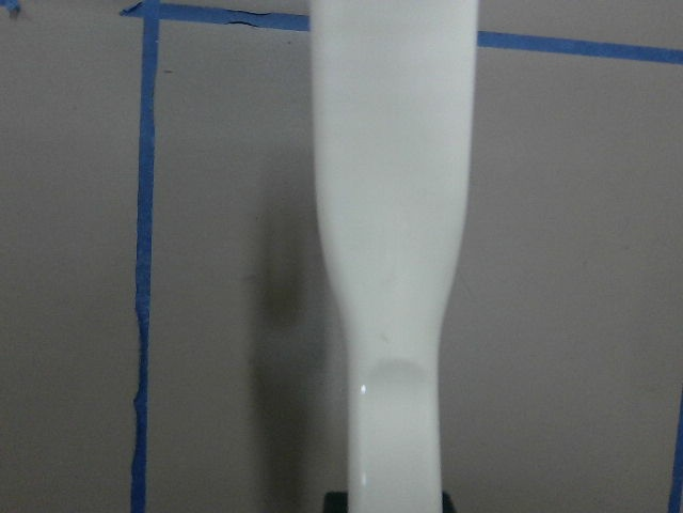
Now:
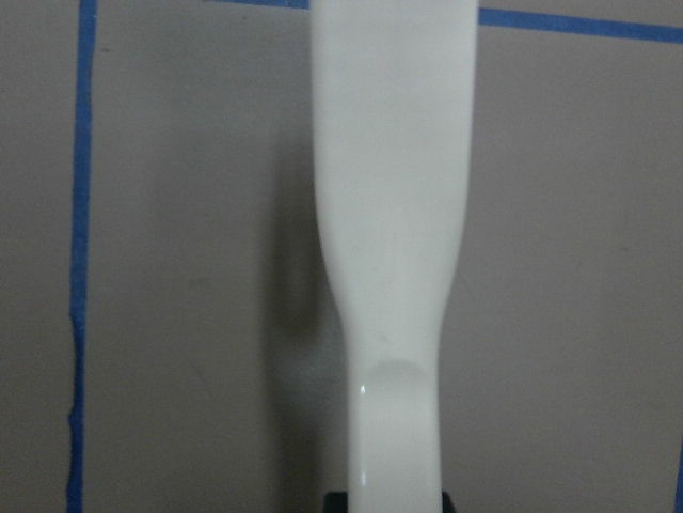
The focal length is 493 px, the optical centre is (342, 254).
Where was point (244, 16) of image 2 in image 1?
[290, 41]
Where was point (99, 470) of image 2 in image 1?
[161, 449]
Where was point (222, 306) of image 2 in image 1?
[271, 299]
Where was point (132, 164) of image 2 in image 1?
[191, 173]
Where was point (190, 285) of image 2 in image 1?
[242, 281]
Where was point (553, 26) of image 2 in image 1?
[562, 47]
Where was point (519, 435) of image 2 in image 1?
[534, 412]
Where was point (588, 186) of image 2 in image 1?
[594, 189]
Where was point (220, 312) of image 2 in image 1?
[269, 305]
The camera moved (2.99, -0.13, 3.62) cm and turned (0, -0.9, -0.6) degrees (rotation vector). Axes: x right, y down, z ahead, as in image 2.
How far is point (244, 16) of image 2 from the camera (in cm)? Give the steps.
Match in image 1: (290, 41)
Lens distortion: small
Corrected for the turn = (290, 41) rotated by (0, 0.9, 0.6) degrees = (300, 41)
Disparity in x = 300 - 244 = 56 px
Pixels from centre = 300 - 342 = -42 px
Depth = (focal length * move right - pixels from centre * move ahead) / disparity = (493 * 2.99 - (-42) * 3.62) / 56 = (1474.07 - (-152.04)) / 56 = 1626.11 / 56 = 29.0 cm
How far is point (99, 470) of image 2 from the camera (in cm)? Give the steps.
Match in image 1: (161, 449)
Lens distortion: small
Corrected for the turn = (161, 449) rotated by (0, 0.9, 0.6) degrees = (168, 446)
Disparity in x = 168 - 99 = 69 px
Pixels from centre = 168 - 342 = -174 px
Depth = (focal length * move right - pixels from centre * move ahead) / disparity = (493 * 2.99 - (-174) * 3.62) / 69 = (1474.07 - (-629.88)) / 69 = 2103.95 / 69 = 30.5 cm
